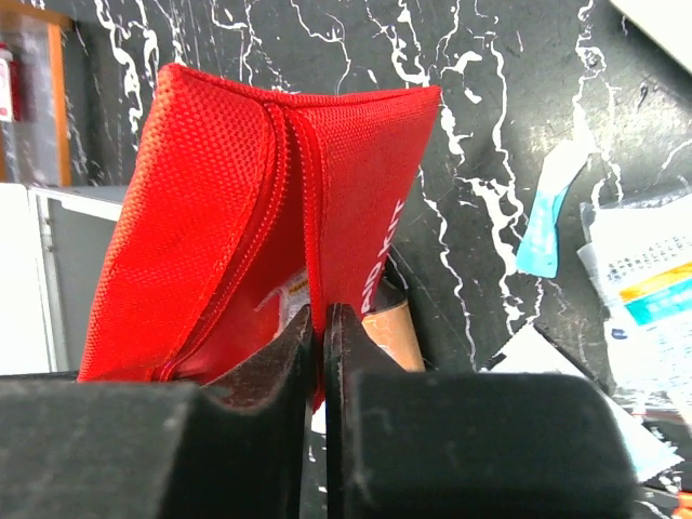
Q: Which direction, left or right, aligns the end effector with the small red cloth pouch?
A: For the small red cloth pouch, it's left.
